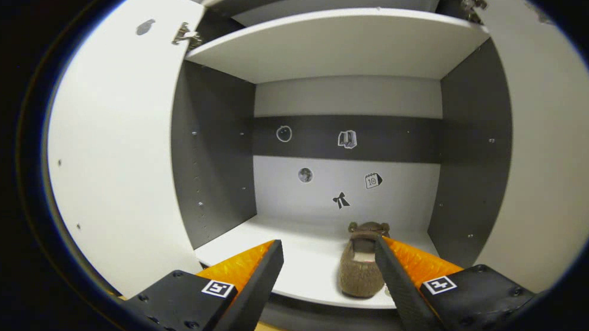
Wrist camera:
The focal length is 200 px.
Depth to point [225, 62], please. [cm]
33
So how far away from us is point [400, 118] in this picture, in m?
0.36
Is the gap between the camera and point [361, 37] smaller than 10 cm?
No.
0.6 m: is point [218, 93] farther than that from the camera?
No.
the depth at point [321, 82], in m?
0.43
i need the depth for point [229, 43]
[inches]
10
